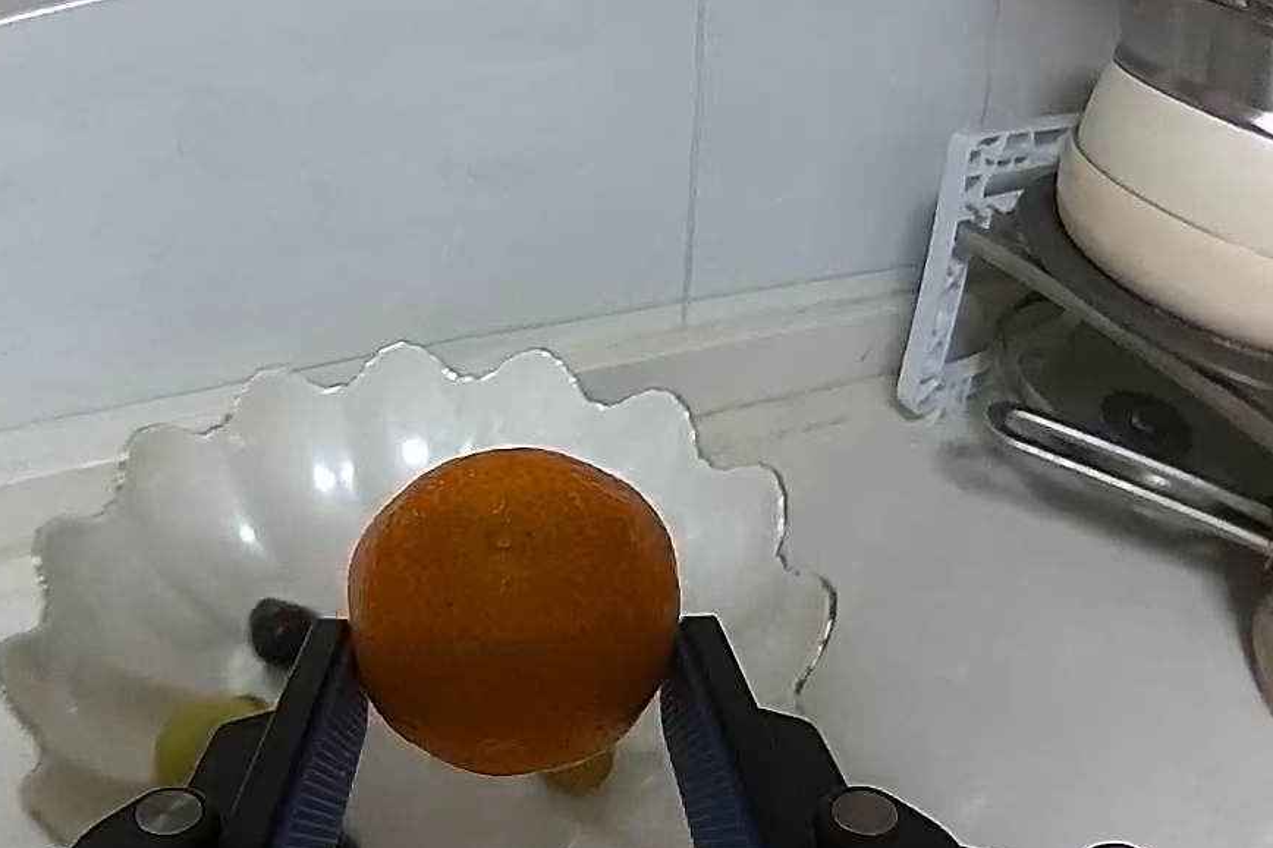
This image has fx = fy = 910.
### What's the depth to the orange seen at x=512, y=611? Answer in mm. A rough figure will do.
105 millimeters

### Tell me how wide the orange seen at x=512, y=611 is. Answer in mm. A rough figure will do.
43 millimeters

